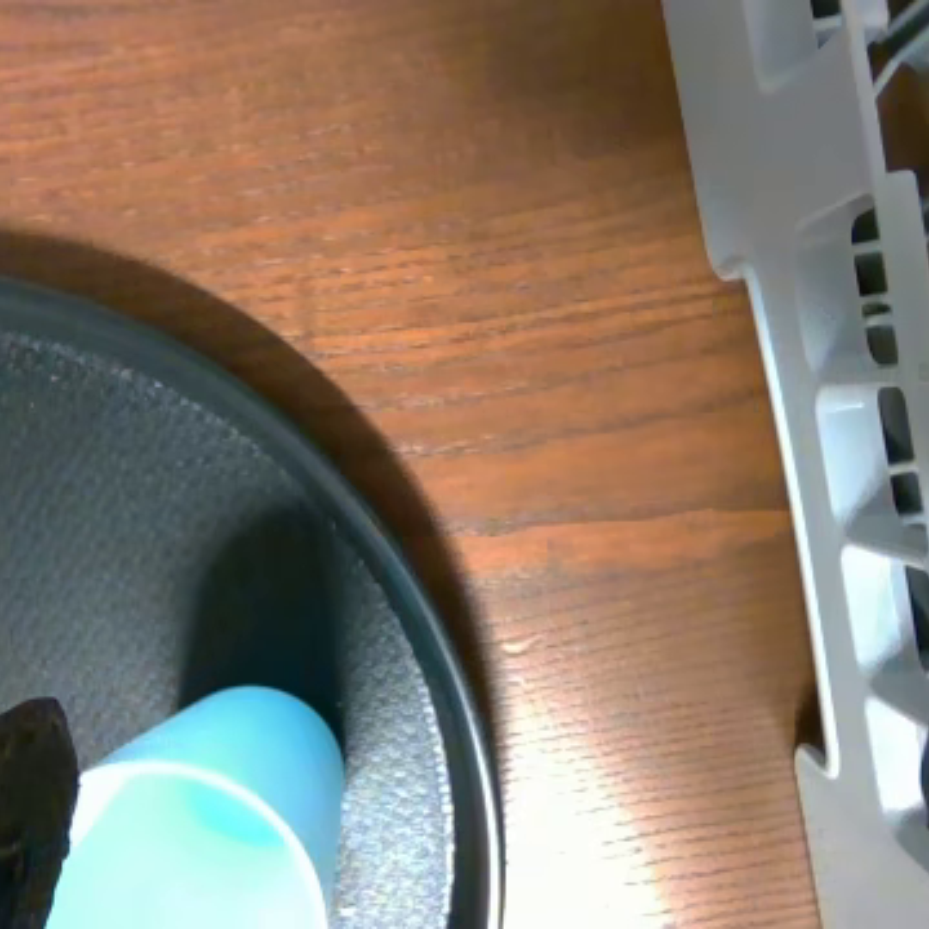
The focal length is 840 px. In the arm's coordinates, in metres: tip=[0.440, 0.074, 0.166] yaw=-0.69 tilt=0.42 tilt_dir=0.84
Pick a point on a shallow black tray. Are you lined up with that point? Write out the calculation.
Shallow black tray: at (140, 558)
Where the gripper would land: (491, 562)
Error right in the picture ≈ -0.111 m
Error up in the picture ≈ 0.001 m
Picture right, in the arm's axes = (cos(yaw), sin(yaw)) = (cos(-0.69), sin(-0.69)) = (0.771, -0.637)
Picture up, in the arm's axes = (-sin(yaw), cos(yaw)) = (0.637, 0.771)
Move = error right * picture right + error up * picture up = -0.111 * (0.771, -0.637) + 0.001 * (0.637, 0.771) = (-0.085, 0.071) m
New position = tip + move = (0.440, 0.074) + (-0.085, 0.071) = (0.355, 0.145) m
Length of the move = sqrt((-0.085)^2 + 0.071^2) = 0.111 m
Lined up (within 0.02 m)? 0.111 >= 0.02, so no
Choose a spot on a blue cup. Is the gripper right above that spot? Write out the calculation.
Blue cup: at (205, 829)
Where the gripper would land: (491, 562)
Error right in the picture ≈ -0.087 m
Error up in the picture ≈ -0.081 m
Picture right, in the arm's axes = (cos(yaw), sin(yaw)) = (cos(-0.69), sin(-0.69)) = (0.771, -0.637)
Picture up, in the arm's axes = (-sin(yaw), cos(yaw)) = (0.637, 0.771)
Move = error right * picture right + error up * picture up = -0.087 * (0.771, -0.637) + (-0.081) * (0.637, 0.771) = (-0.119, -0.007) m
New position = tip + move = (0.440, 0.074) + (-0.119, -0.007) = (0.321, 0.067) m
Length of the move = sqrt((-0.119)^2 + (-0.007)^2) = 0.119 m
Lined up (within 0.02 m)? 0.119 >= 0.02, so no
